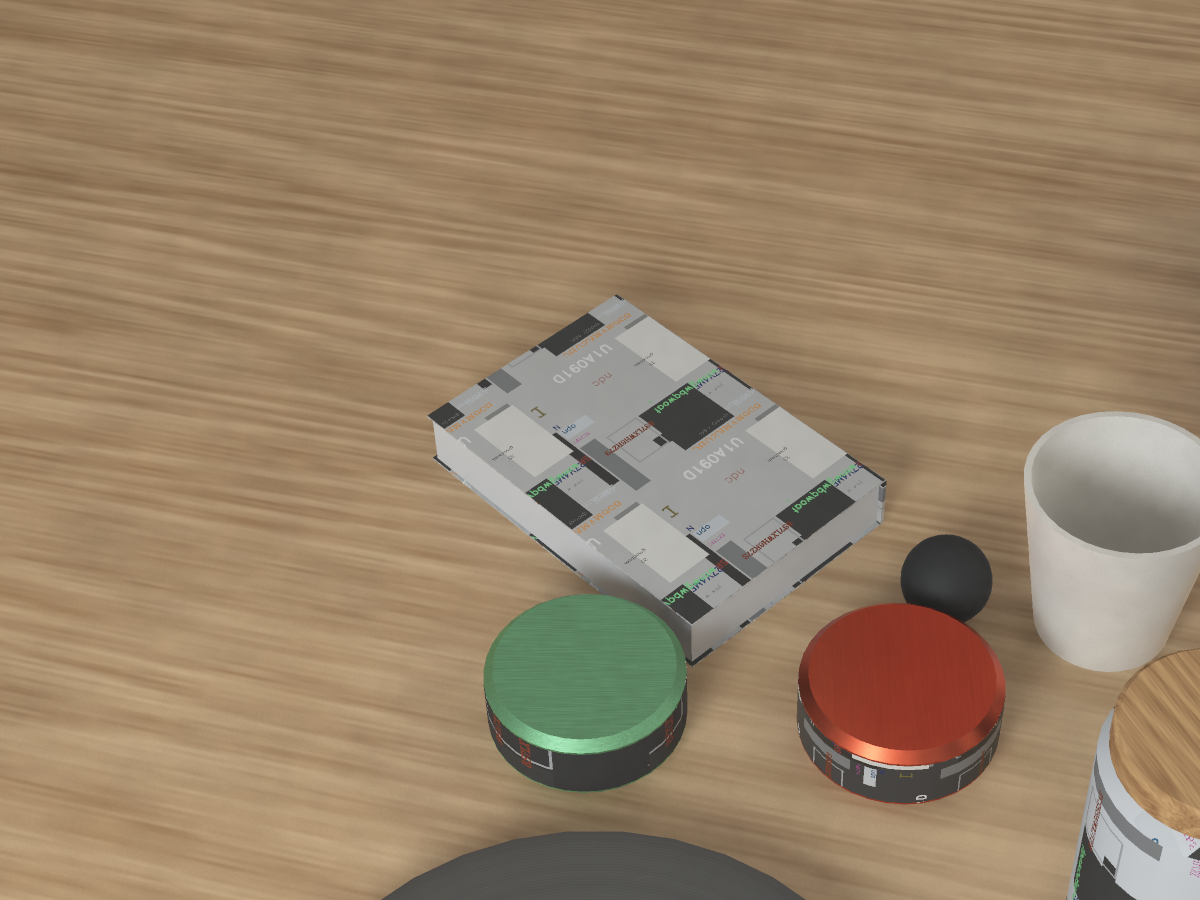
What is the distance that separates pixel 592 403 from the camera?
103.2 centimetres

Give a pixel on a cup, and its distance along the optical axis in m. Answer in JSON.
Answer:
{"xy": [1119, 508], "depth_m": 0.959}

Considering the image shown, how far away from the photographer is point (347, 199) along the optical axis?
119.3 centimetres

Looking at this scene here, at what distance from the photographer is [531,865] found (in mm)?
867

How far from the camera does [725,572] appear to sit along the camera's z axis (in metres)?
0.955

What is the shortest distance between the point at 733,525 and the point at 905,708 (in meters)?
0.127

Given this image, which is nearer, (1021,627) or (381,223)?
(1021,627)

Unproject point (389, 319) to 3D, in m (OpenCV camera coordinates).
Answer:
(-0.108, -0.067, 1.123)

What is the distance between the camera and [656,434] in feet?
3.332

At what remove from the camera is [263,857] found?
895 millimetres

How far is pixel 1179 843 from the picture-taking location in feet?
2.402

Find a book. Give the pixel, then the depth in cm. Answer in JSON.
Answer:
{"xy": [658, 474], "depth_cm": 99.8}

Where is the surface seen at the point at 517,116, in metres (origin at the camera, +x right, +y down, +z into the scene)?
(-0.047, -0.188, 1.239)

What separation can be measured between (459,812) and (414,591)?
0.124m

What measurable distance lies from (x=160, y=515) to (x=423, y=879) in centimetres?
25.9

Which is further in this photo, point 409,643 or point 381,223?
point 381,223

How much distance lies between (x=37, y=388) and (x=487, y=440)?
244 mm

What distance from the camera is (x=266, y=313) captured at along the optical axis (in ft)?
3.707

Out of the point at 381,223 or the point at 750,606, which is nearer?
the point at 750,606
